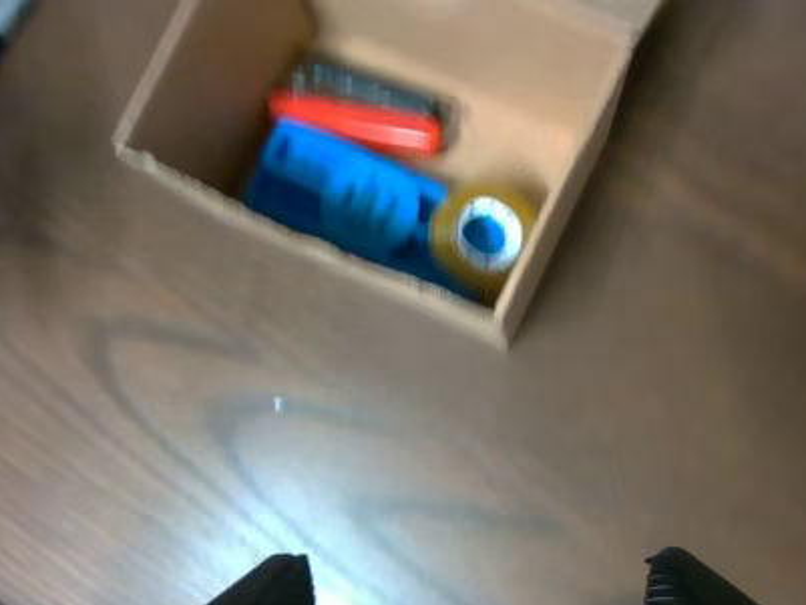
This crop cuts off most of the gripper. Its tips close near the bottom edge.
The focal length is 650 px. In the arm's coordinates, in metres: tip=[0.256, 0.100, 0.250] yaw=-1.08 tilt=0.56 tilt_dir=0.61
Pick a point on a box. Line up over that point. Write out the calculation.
Box: at (523, 59)
Going straight down, the gripper lands at: (512, 483)
Gap right in the image ≈ 0.007 m
Gap up in the image ≈ 0.208 m
Image right, in the arm's axes = (cos(yaw), sin(yaw)) = (cos(-1.08), sin(-1.08)) = (0.471, -0.882)
Image up, in the arm's axes = (-sin(yaw), cos(yaw)) = (0.882, 0.471)
Move = gap right * image right + gap up * image up = 0.007 * (0.471, -0.882) + 0.208 * (0.882, 0.471) = (0.187, 0.092) m
Target = tip + move = (0.256, 0.100) + (0.187, 0.092) = (0.443, 0.192) m
Length of the move = sqrt(0.187^2 + 0.092^2) = 0.208 m
Lined up already (within 0.02 m)? 0.208 >= 0.02, so no
